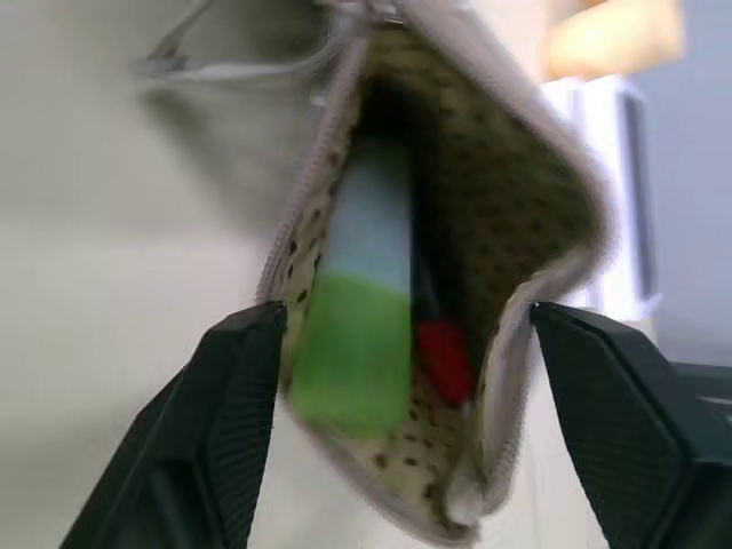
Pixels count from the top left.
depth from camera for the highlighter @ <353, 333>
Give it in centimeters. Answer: 12.2cm.
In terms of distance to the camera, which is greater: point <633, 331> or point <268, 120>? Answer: Point <268, 120>.
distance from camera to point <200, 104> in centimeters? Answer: 13.8cm.
